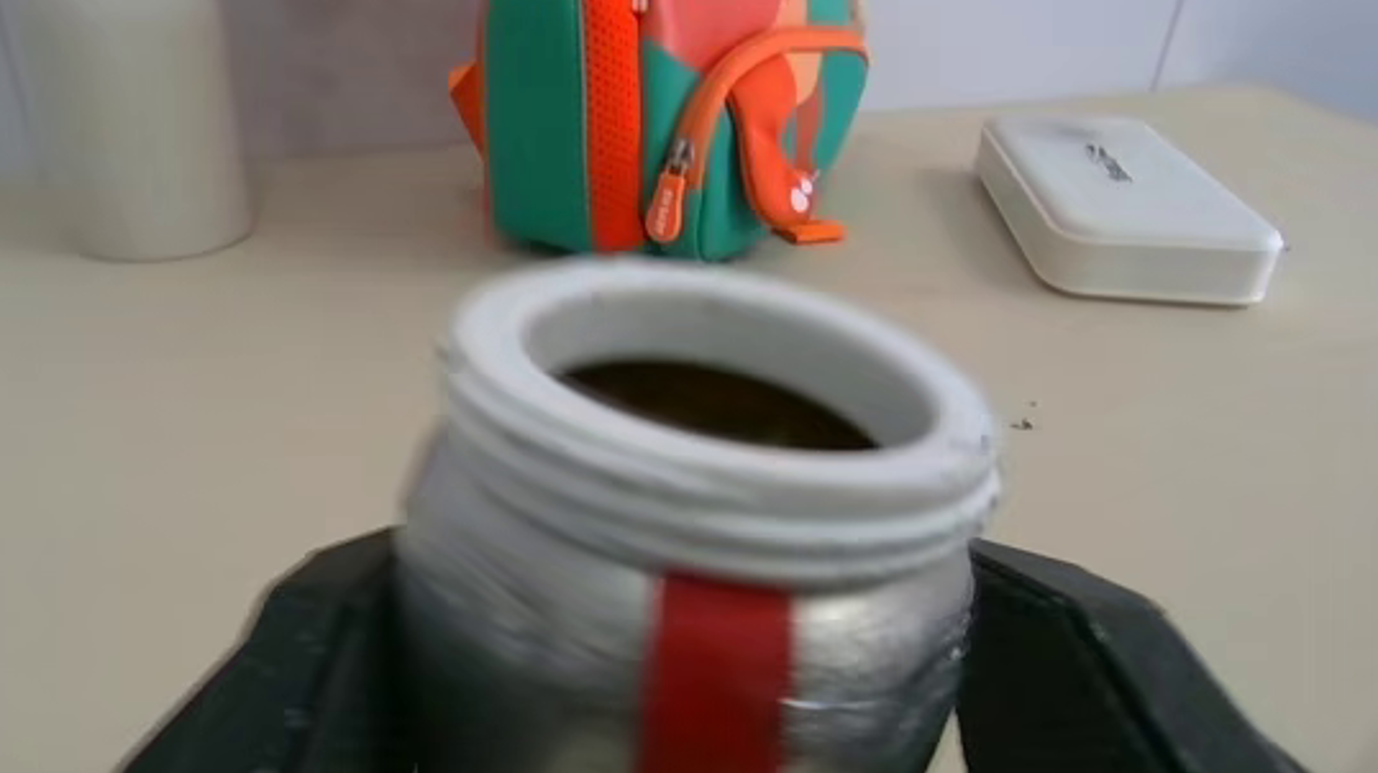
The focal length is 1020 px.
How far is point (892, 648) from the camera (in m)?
0.066
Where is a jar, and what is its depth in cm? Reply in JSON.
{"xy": [690, 725], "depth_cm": 6.5}
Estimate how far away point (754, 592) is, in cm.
6.3
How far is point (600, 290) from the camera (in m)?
0.083
